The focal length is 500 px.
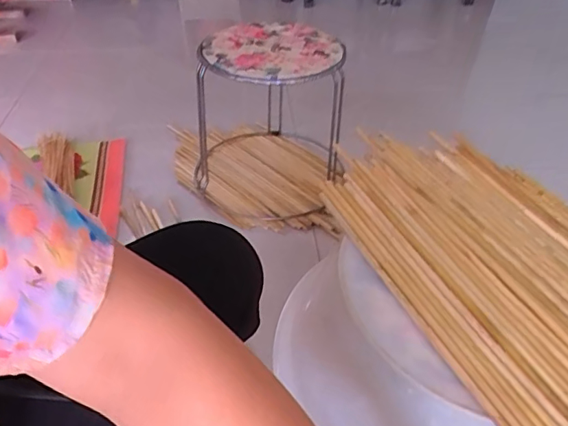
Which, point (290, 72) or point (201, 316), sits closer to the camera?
point (201, 316)

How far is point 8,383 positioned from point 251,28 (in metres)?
0.926

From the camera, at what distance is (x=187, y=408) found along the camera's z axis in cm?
25.0

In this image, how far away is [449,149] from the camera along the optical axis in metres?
0.703

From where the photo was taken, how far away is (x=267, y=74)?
0.899 m

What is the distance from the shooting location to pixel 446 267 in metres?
0.530

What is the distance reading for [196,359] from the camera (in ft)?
0.836

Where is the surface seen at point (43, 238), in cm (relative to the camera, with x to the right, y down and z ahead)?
(-10.2, 1.1, 21.3)

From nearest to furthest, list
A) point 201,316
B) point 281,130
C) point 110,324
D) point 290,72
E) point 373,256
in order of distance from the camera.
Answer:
point 110,324 < point 201,316 < point 373,256 < point 290,72 < point 281,130

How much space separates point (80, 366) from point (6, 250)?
8.2 centimetres

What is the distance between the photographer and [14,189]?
207 millimetres

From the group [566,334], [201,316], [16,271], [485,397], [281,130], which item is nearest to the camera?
[16,271]

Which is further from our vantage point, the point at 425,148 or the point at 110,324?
the point at 425,148

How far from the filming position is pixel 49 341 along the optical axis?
224mm

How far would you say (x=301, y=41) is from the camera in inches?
42.90

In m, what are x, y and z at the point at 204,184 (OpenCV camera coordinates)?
(-0.185, -0.066, 1.158)

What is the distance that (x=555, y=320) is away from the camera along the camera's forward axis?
0.477 meters

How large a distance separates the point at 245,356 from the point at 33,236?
128mm

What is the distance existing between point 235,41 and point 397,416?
827mm

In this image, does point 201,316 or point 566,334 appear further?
point 566,334

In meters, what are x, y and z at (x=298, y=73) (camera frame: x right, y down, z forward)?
(0.026, -0.255, 0.910)

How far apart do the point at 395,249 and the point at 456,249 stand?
2.64 inches

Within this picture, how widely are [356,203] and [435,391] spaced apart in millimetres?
253
